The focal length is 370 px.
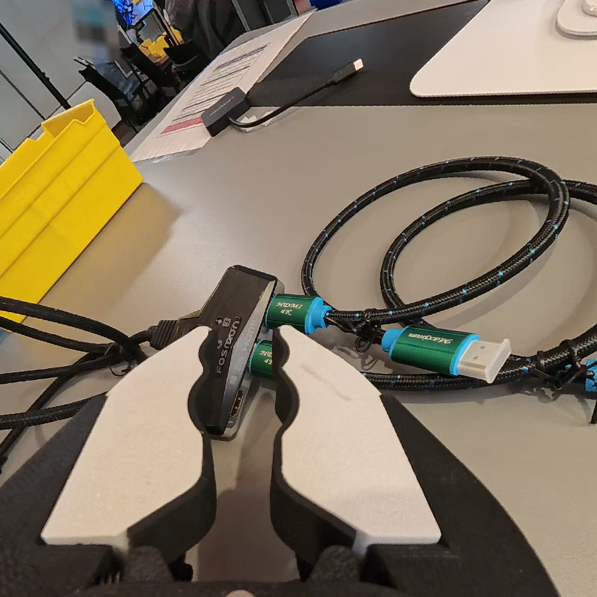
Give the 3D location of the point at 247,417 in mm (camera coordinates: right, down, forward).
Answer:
(-28, 65, 193)

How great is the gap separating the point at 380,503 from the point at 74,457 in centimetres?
6.1

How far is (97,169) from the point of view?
1.525 ft

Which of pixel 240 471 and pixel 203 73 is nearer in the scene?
pixel 240 471

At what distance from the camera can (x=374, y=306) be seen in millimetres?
207

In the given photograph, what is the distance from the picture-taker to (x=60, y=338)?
0.890 ft

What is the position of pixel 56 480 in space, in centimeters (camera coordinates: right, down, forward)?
(-4.7, 3.5, 6.2)

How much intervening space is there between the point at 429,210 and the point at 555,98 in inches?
3.89

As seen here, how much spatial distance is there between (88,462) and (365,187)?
254 mm

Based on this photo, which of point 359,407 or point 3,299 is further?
point 3,299

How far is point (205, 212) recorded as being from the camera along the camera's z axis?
370 mm

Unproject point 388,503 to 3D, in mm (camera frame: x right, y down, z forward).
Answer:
(16, 38, 66)

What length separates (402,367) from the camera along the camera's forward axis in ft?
0.575

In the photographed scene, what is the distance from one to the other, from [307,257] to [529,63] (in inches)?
7.16

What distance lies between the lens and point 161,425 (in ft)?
0.258

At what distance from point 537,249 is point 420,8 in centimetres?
36.6

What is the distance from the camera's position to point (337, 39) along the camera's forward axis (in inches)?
19.27

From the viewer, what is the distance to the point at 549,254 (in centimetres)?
18.6

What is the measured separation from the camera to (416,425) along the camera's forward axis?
3.41 inches

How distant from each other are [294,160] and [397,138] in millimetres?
90

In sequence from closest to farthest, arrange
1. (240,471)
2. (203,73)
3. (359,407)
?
(359,407) → (240,471) → (203,73)

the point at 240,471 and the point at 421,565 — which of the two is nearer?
the point at 421,565

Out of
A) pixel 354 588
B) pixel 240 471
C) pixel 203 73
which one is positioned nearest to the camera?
pixel 354 588
